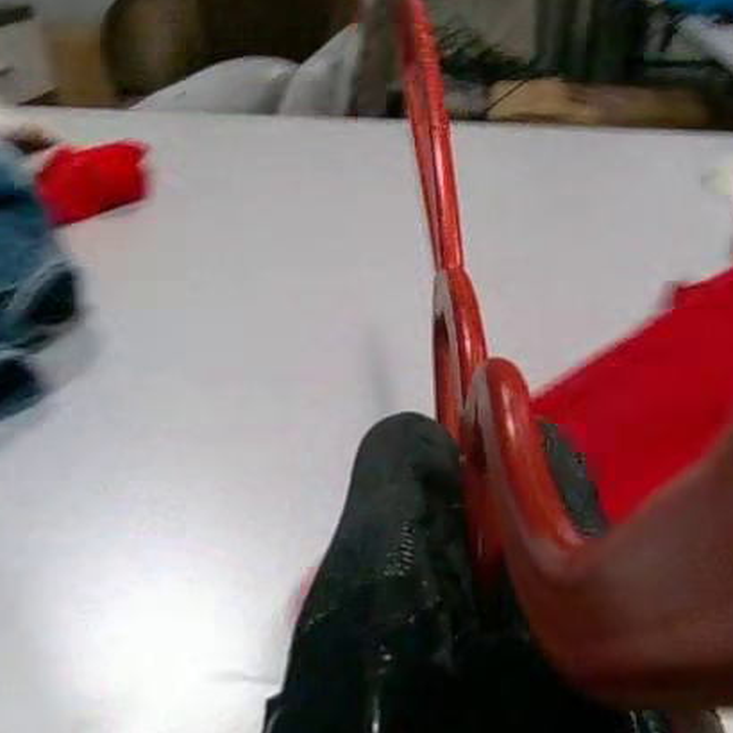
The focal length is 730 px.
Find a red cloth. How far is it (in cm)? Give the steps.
Pixel: (86, 181)
Opposite edges: (91, 148), (97, 214)
Apparent size = sqrt((97 - 91)**2 + (214 - 148)**2) = 66 px
Real size ~ 5.1 cm
Depth = focal length * real size / apparent size = 730 * 5.1 / 66 = 56.4 cm
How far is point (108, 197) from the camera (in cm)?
54.0
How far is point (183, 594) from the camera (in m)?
0.262
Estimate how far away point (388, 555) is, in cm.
6.5
